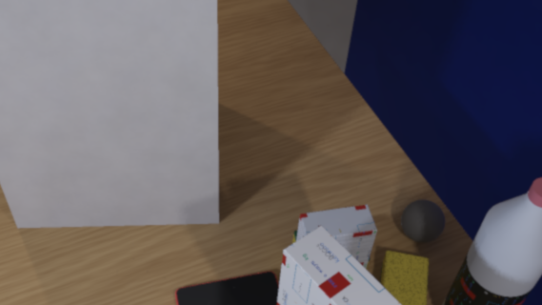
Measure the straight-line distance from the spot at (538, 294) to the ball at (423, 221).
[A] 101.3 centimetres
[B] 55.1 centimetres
B
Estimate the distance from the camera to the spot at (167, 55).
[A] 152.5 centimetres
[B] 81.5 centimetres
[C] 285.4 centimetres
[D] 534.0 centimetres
B
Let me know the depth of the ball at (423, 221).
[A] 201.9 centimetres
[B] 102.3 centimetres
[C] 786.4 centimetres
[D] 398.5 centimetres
B
